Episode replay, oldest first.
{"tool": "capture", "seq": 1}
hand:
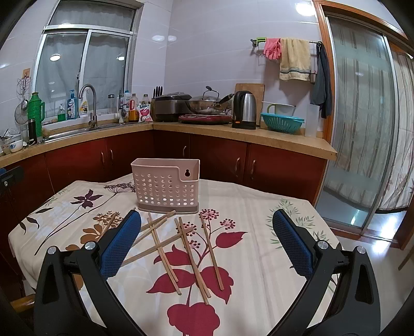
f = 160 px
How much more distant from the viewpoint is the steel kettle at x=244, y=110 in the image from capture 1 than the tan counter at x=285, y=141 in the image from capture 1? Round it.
approx. 9 in
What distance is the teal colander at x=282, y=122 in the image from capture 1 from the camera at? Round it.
approx. 34 in
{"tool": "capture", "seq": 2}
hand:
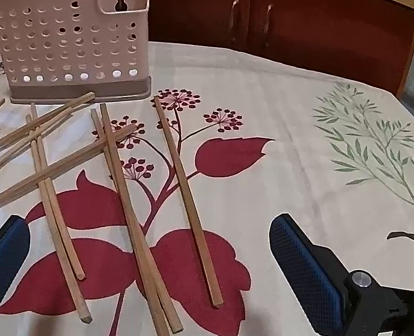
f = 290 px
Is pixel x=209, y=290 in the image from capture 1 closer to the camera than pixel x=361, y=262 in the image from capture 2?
no
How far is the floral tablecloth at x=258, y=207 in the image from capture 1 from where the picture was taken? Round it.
approx. 19 in
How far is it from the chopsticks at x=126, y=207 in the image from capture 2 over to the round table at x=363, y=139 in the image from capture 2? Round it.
approx. 11 in
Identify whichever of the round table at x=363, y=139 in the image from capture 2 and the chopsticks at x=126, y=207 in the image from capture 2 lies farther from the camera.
the round table
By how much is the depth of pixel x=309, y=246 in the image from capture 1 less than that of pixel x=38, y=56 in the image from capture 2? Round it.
8 in
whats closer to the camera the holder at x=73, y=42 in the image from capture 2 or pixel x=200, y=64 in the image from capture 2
the holder at x=73, y=42 in the image from capture 2
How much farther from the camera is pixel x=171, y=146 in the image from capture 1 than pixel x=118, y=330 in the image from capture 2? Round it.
36 in
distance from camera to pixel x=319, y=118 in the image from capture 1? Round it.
approx. 36 in
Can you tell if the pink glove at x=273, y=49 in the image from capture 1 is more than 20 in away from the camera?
yes
